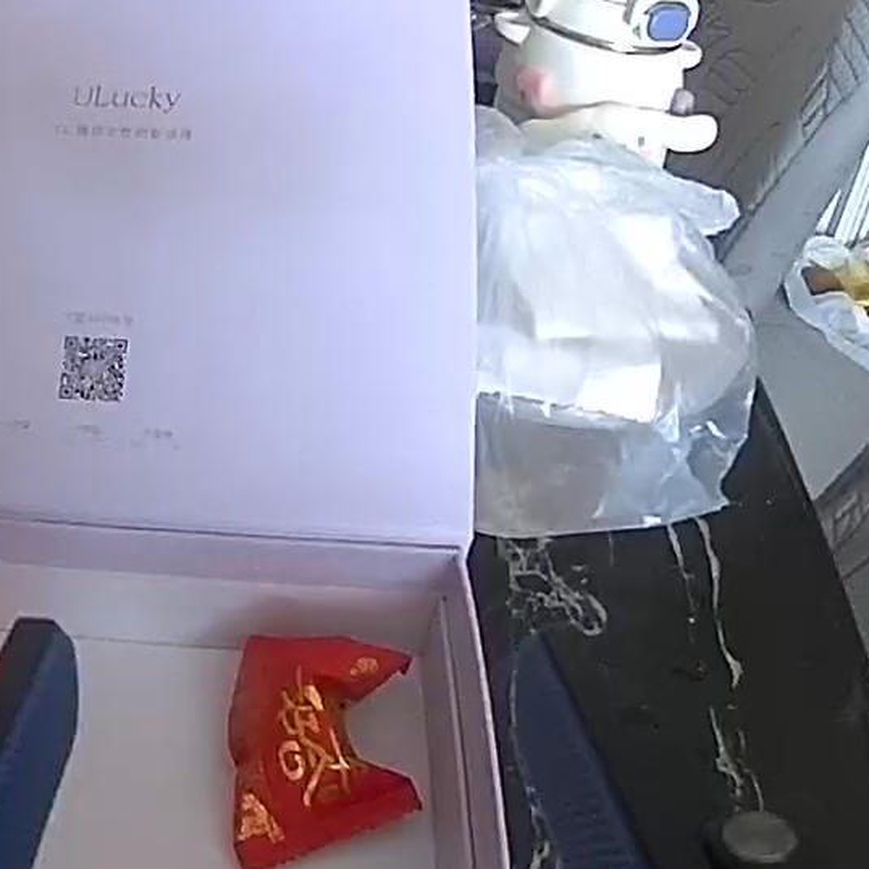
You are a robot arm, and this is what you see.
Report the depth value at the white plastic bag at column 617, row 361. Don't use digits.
twenty-nine centimetres

